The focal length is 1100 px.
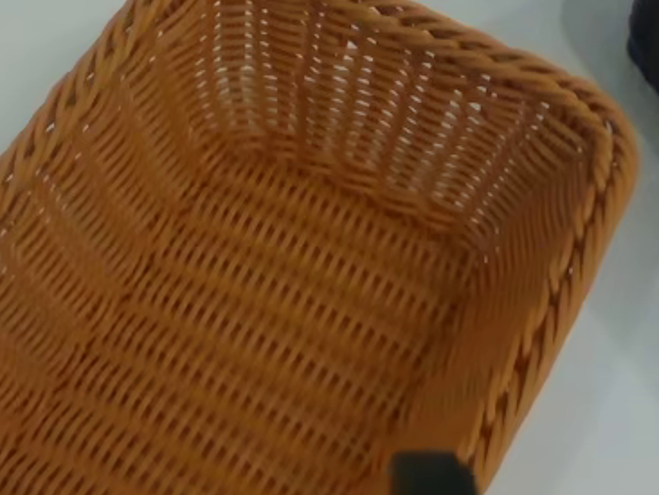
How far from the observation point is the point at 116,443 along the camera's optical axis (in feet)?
1.409

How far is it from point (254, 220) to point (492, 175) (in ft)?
0.339

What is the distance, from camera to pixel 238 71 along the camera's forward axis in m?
0.473

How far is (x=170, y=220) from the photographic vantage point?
1.548 feet

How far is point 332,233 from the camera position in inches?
18.73

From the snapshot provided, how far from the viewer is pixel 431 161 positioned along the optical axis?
457mm

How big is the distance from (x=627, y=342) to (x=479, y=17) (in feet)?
0.580

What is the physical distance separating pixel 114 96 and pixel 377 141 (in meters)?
0.111

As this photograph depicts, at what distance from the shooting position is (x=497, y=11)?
54.6cm

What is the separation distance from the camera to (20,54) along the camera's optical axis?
1.718 ft

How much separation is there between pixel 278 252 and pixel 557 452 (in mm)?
141

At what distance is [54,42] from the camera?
0.528m

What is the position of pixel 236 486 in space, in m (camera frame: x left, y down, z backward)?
(0.036, 0.093, -0.421)

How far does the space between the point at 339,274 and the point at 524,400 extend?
0.440 feet

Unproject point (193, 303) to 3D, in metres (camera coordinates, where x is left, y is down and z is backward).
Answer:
(0.057, 0.023, -0.460)

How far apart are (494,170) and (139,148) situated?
0.470 ft

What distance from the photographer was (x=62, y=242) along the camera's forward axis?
425mm

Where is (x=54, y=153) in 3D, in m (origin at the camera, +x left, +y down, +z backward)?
(0.102, -0.035, -0.405)
